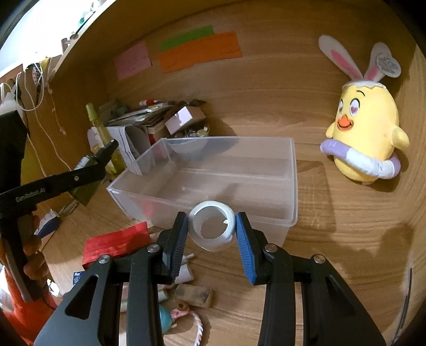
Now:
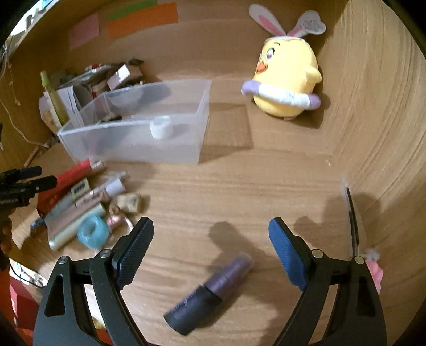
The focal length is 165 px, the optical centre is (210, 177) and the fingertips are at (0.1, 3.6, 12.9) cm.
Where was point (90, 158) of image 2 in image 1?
[148, 222]
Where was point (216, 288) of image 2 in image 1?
out of view
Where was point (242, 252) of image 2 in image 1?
out of view
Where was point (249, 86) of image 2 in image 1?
[334, 148]
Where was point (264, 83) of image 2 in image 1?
[353, 148]
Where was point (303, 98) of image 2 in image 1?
[390, 168]
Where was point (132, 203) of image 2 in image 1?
[202, 298]
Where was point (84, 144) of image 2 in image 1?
[141, 206]
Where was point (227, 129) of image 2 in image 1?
[308, 202]
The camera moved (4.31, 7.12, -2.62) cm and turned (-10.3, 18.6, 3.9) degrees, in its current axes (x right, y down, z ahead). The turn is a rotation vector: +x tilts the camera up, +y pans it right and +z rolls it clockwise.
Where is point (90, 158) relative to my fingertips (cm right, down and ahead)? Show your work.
In image 1: (148, 222)
Lens distortion: too large to triangulate
Estimated depth ~ 23.6 cm
Right of the camera ~ -21.4 cm
Down from the camera ~ -3.3 cm
From the fingertips = (right, down, depth) - fingertips = (-21.4, -3.3, 23.6) - (0.1, 3.6, 12.9) = (-21.5, -6.9, 10.7) cm
Between the fingers? no
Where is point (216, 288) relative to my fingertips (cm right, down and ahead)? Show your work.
In image 1: out of view, so can't triangulate
Estimated depth ~ 10.7 cm
Right of the camera ~ 0.5 cm
Down from the camera ~ 8.6 cm
From the fingertips = (right, down, depth) - fingertips = (0.5, 8.6, 10.7) - (0.1, 3.6, 12.9) = (0.4, 5.0, -2.2) cm
Between the fingers? no
